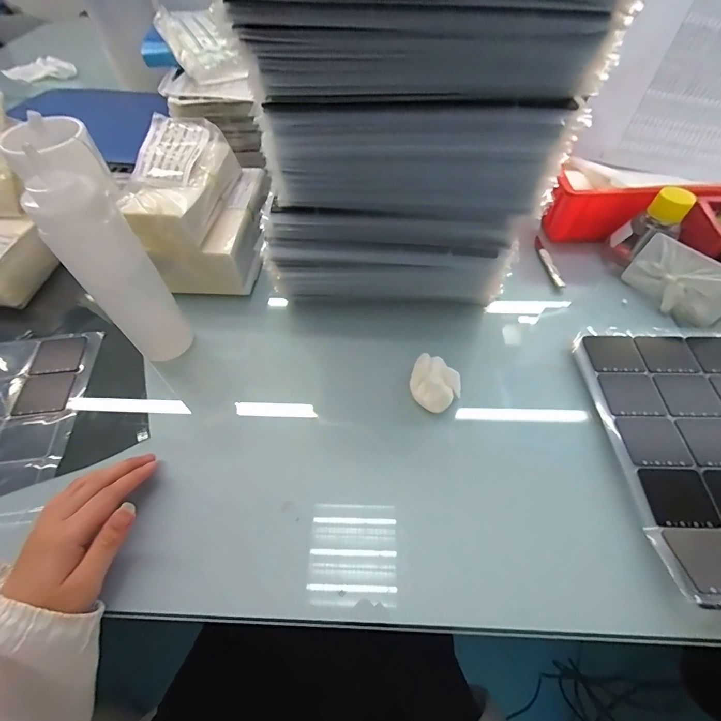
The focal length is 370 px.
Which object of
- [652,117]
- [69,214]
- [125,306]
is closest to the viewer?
[69,214]

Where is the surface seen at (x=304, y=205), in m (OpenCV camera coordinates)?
(-0.061, -0.168, 0.398)

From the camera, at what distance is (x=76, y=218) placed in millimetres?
297

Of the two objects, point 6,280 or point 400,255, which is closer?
point 400,255

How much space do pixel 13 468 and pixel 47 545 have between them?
141 mm

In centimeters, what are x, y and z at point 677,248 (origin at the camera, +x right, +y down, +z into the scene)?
(38.5, -13.6, 44.8)

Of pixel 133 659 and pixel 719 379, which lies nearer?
pixel 719 379

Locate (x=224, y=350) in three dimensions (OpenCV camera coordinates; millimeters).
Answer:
(-182, -13, 491)

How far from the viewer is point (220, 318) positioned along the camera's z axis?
1.568 feet

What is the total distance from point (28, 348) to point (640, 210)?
80.4 centimetres

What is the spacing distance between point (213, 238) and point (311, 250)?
0.137m

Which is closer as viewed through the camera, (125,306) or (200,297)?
(125,306)

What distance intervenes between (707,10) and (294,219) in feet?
1.979

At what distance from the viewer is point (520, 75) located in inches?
10.92

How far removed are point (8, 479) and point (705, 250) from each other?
815 mm

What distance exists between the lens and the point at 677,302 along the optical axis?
46.2cm

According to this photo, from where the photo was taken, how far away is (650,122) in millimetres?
550

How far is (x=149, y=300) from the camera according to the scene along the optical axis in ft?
1.300

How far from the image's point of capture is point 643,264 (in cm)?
48.0

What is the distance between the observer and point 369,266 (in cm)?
42.3

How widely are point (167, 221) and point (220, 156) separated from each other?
0.123 metres

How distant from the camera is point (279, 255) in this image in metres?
0.421

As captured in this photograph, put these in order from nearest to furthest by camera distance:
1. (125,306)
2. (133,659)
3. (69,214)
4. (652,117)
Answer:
(69,214)
(125,306)
(133,659)
(652,117)
